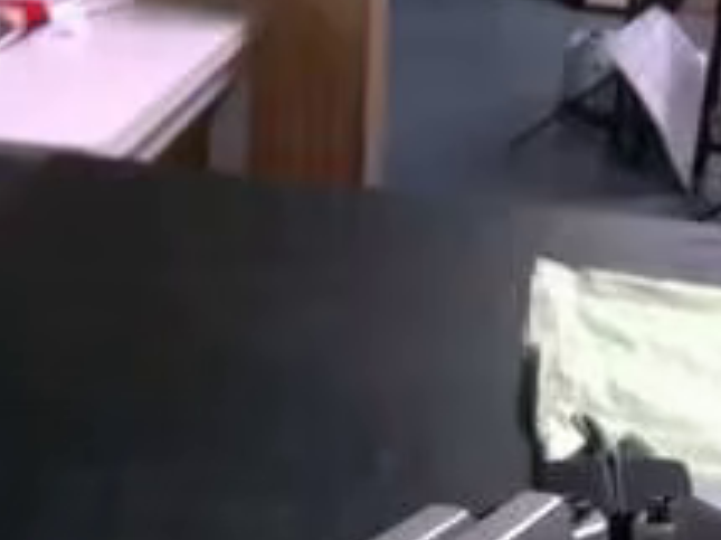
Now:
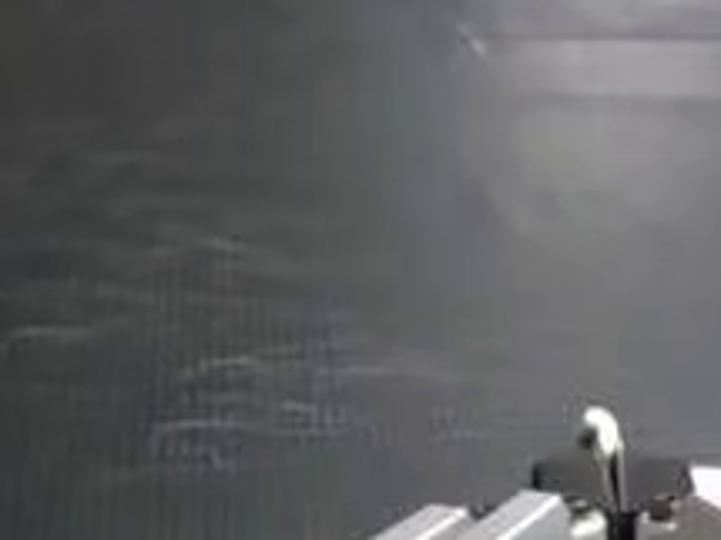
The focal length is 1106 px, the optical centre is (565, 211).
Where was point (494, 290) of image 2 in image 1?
[496, 341]
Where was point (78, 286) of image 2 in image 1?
[281, 331]
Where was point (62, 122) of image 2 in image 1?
[264, 272]
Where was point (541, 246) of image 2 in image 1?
[523, 326]
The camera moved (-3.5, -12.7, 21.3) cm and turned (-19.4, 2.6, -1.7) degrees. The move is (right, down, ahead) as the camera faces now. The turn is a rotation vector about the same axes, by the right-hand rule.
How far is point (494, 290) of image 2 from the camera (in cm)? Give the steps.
Same point in image 1: (496, 341)
Lens distortion: small
Corrected for the turn = (496, 341) rotated by (19.4, -2.6, 1.7) degrees = (445, -41)
Parallax in y = -41 - 290 = -331 px
Pixels from centre = -41 - 211 = -252 px
Depth = (focal length * move down - pixels from centre * move ahead) / parallax = (1106 * (-12.7) - (-252) * 21.3) / (-331) = (-14046.2 - (-5367.6)) / (-331) = -8678.6 / (-331) = 26.2 cm
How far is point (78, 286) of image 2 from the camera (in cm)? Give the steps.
Same point in image 1: (281, 331)
Lens distortion: small
Corrected for the turn = (281, 331) rotated by (19.4, -2.6, 1.7) degrees = (221, -59)
Parallax in y = -59 - 286 = -345 px
Pixels from centre = -59 - 211 = -270 px
Depth = (focal length * move down - pixels from centre * move ahead) / parallax = (1106 * (-12.7) - (-270) * 21.3) / (-345) = (-14046.2 - (-5751)) / (-345) = -8295.2 / (-345) = 24.0 cm
